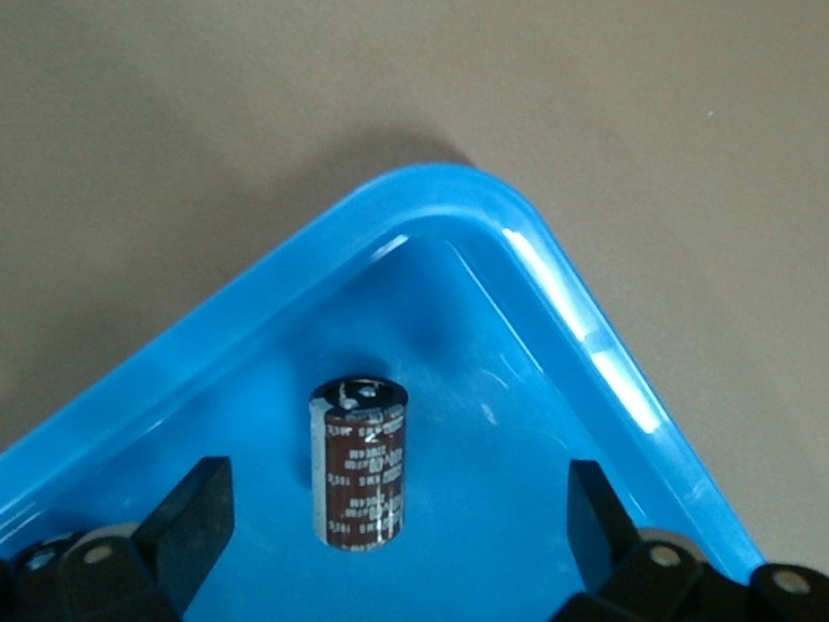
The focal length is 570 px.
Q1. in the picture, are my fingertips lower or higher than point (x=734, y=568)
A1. higher

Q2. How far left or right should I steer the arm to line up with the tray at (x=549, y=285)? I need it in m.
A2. 0.042 right

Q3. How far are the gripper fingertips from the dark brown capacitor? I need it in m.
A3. 0.014

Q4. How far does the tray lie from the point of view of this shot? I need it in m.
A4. 0.162

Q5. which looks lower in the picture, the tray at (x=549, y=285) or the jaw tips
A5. the jaw tips

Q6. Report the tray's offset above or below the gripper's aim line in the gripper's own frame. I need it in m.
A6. 0.059 up

